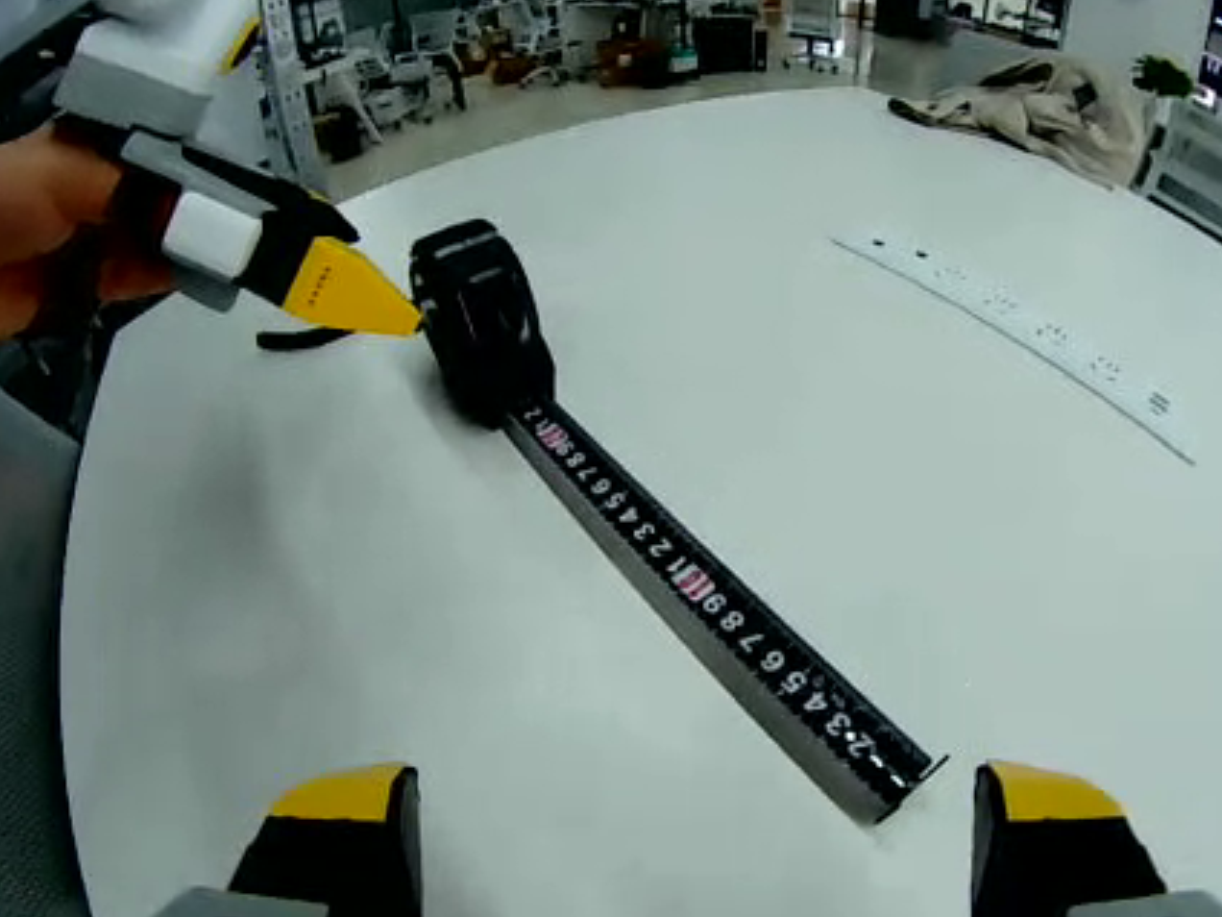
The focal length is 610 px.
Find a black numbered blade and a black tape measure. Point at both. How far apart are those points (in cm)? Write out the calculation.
Black numbered blade: at (866, 762), depth ≈ 16.6 cm
Black tape measure: at (474, 295), depth ≈ 24.3 cm
Offset across the image ≈ 22.3 cm
Depth offset = 24.3 - 16.6 = 7.7 cm
Straight-line distance = √(offset across the image² + depth offset²) = √(22.3² + 7.7²) = 23.6 cm
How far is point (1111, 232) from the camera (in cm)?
51.1
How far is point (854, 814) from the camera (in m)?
0.168
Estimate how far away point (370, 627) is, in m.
0.209
